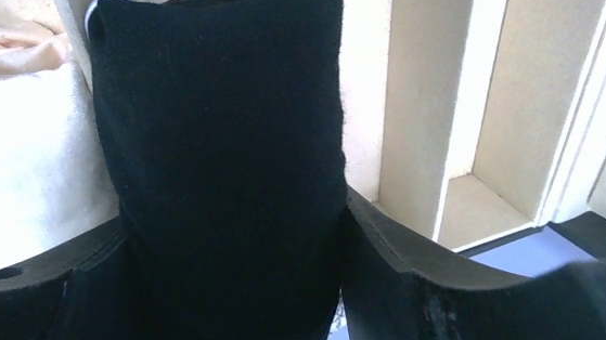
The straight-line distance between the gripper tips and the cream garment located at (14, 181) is 7.3 cm.
